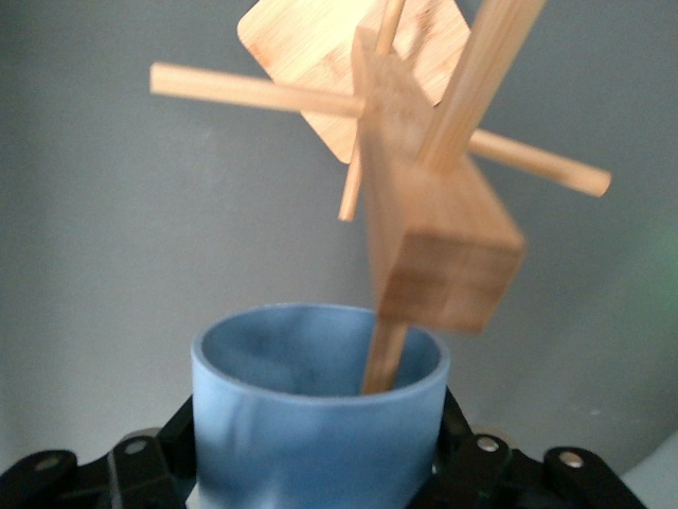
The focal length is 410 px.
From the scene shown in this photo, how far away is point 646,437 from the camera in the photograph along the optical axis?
2.304 ft

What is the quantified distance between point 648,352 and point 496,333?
9.04 inches

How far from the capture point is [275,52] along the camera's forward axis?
355mm

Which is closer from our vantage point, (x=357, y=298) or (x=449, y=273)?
(x=449, y=273)

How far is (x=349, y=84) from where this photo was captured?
369mm

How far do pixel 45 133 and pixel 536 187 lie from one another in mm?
512

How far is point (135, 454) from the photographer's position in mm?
106

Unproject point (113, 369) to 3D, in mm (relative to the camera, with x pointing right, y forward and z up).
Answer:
(-347, 619, -173)

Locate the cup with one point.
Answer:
[319, 425]

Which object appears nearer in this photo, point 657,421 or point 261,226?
point 261,226

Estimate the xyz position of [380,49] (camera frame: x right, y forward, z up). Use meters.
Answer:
(0.022, 0.231, 0.117)

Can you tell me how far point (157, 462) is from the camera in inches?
4.01

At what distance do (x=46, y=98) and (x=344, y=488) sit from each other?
45.9 cm

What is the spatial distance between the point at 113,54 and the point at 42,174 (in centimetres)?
16.4

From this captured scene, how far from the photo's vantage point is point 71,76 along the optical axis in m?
0.378

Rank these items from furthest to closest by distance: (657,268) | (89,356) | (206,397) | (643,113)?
1. (89,356)
2. (657,268)
3. (643,113)
4. (206,397)

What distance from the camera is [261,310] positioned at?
14.6 cm

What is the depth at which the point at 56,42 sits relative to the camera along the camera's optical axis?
1.190 feet
